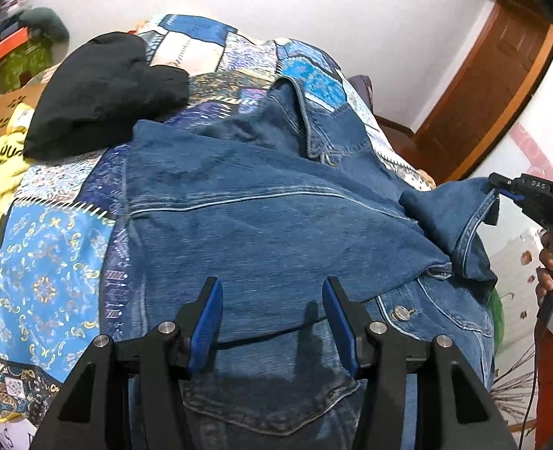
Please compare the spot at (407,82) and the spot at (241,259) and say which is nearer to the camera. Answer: The spot at (241,259).
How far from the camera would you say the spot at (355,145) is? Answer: 31.6 centimetres.
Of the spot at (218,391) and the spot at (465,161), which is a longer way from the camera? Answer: The spot at (465,161).
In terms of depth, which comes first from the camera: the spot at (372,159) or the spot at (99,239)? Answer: The spot at (99,239).
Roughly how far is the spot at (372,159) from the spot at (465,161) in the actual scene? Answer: 106.2 centimetres.
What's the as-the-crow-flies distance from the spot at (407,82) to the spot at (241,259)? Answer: 210.1 centimetres.
